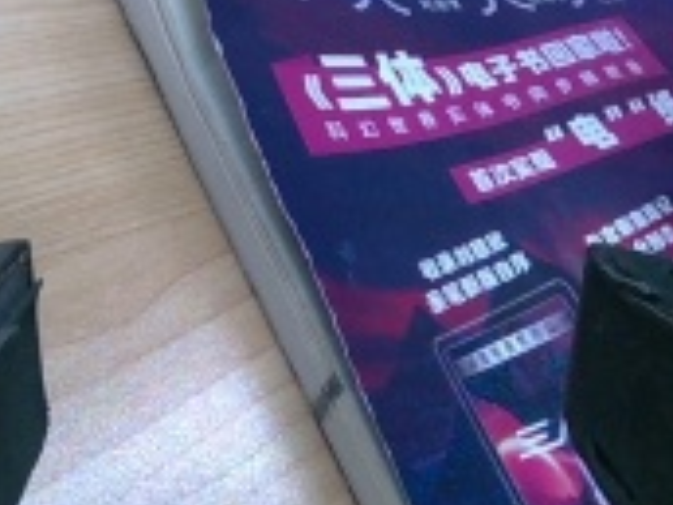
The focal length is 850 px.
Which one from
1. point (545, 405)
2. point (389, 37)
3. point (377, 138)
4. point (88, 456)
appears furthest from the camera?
point (389, 37)

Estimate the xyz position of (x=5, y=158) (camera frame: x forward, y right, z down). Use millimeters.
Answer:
(170, -68, -19)

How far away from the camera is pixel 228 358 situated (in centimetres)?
15.7

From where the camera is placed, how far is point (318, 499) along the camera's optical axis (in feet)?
0.475

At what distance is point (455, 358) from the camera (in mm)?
158

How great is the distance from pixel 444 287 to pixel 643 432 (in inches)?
3.09

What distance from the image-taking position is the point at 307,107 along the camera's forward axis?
0.178 metres

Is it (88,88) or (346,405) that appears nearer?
(346,405)

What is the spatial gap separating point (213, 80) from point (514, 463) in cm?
9.5

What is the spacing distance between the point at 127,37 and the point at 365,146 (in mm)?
67

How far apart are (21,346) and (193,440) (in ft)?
0.197

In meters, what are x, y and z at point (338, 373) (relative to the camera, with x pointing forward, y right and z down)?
(0.147, 0.000, 0.021)

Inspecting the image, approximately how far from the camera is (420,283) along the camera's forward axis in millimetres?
166

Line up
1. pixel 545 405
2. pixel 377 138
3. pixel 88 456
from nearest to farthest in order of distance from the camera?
pixel 88 456 < pixel 545 405 < pixel 377 138

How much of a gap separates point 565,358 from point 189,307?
0.074 m

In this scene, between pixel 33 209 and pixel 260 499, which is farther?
pixel 33 209

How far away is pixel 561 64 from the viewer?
234 millimetres

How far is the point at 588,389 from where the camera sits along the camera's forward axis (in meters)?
0.102

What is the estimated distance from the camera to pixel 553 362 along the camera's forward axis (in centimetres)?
16.8

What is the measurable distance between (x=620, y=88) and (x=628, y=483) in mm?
164

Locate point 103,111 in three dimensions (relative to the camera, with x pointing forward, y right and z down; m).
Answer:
(0.186, -0.052, -0.031)

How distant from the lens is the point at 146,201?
0.570 feet
